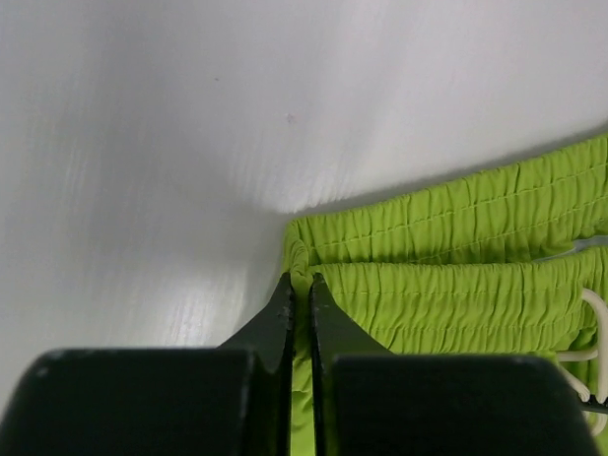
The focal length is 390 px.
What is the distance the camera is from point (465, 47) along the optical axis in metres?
0.147

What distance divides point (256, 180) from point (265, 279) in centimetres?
4.1

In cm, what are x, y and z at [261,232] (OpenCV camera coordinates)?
(-1.6, 0.2, 15.1)

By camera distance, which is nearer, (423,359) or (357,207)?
(423,359)

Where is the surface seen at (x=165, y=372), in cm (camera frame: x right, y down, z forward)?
(-1.2, 1.3, 3.3)

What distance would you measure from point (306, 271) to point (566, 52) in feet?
0.462

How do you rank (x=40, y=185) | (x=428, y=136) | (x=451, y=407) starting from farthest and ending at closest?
(x=428, y=136)
(x=40, y=185)
(x=451, y=407)

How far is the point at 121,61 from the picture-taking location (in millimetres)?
121

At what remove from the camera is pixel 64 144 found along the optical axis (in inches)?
4.89

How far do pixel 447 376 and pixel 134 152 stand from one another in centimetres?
12.6

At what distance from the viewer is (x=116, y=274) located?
0.464 ft

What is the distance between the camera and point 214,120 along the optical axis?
0.133 meters

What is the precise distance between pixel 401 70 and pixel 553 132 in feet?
0.265

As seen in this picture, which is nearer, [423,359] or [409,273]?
[423,359]

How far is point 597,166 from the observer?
16.2cm

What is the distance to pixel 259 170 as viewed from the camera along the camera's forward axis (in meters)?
0.143

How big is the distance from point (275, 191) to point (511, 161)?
0.349ft

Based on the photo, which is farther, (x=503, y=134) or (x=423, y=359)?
(x=503, y=134)

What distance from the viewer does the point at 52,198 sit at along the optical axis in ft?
0.421

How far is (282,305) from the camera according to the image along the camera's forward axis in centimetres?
10.7

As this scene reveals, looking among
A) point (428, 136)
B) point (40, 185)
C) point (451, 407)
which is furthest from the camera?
point (428, 136)

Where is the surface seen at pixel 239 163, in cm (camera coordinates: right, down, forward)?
(-2.3, -2.3, 14.0)

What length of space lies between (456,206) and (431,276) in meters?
0.030
